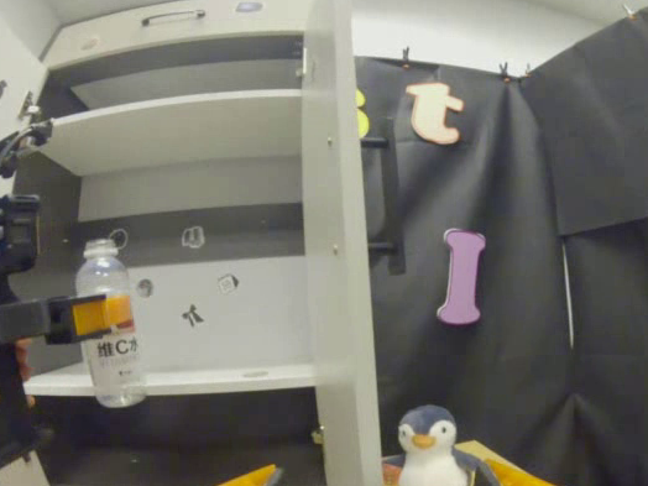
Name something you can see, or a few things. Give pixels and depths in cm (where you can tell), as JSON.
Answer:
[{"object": "penguin plush", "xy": [430, 468], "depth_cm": 61.3}, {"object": "bottle", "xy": [113, 355]}]

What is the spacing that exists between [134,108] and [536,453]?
1.44 meters

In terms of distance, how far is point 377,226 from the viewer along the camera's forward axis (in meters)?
1.08

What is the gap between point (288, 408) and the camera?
30.77 inches

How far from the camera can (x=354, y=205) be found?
269 millimetres

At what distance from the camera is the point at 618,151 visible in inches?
33.38

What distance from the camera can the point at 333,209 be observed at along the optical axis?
12.04 inches

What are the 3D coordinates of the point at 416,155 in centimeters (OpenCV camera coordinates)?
(26.3, -30.2, 113.0)

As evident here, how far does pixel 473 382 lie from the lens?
1017 millimetres

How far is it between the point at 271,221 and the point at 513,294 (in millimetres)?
741

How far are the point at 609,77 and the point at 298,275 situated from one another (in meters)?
1.08

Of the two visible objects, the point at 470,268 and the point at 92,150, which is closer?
the point at 92,150

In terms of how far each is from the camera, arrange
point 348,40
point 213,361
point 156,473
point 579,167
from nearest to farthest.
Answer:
point 348,40
point 156,473
point 213,361
point 579,167

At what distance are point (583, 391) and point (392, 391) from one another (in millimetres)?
614

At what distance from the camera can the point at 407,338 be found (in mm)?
1033

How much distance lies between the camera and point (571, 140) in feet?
3.33

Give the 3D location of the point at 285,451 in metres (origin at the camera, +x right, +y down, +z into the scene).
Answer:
(-0.087, 0.454, 0.668)

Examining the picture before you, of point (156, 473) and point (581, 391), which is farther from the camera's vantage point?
point (581, 391)
